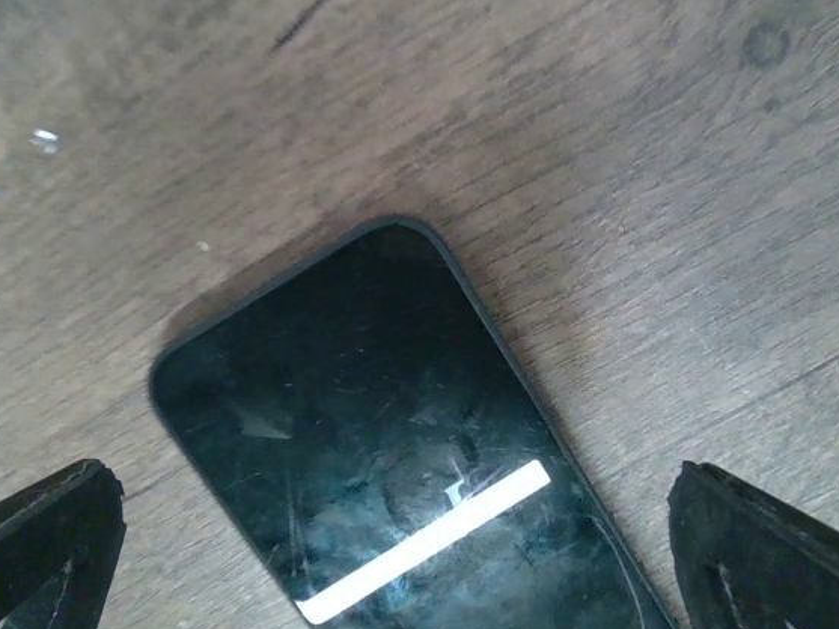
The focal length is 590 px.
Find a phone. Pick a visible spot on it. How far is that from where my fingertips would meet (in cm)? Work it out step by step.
Where the fingertips would meet: at (395, 499), depth: about 9.5 cm
Phone: at (356, 414), depth: about 12.2 cm
Forward = object depth - fingertip depth = 12.2 - 9.5 = 2.7 cm
Right of the fingertips: about -0.8 cm
Down from the fingertips: about -0.8 cm
Distance = sqrt(forward^2 + right^2 + down^2) = sqrt(2.7^2 + (-0.8)^2 + (-0.8)^2) = 2.9 cm
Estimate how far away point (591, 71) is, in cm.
11.0
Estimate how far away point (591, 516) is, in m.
0.12
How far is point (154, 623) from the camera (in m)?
0.15
